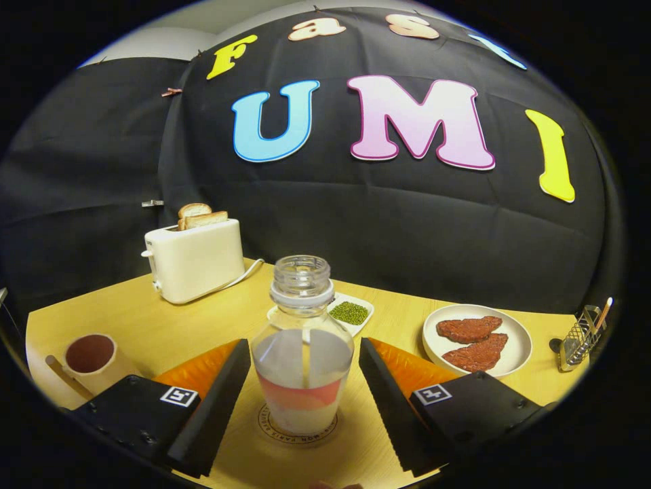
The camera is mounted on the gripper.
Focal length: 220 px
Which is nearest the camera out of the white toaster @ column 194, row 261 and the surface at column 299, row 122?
the white toaster @ column 194, row 261
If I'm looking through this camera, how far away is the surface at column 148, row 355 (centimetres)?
20.5 cm
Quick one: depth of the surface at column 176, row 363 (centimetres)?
20.5 cm
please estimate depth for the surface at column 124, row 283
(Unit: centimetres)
45.7 cm
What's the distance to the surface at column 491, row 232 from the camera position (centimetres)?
39.4 cm
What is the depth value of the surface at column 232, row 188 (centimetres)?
67.0 cm
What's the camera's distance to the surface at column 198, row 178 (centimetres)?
75.1 cm
